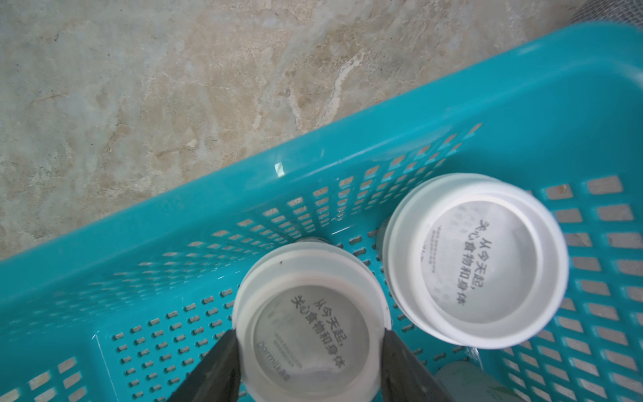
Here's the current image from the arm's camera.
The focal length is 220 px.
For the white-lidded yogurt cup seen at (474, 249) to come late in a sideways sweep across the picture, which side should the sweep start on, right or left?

left

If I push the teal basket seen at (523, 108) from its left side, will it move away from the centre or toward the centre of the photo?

away from the centre

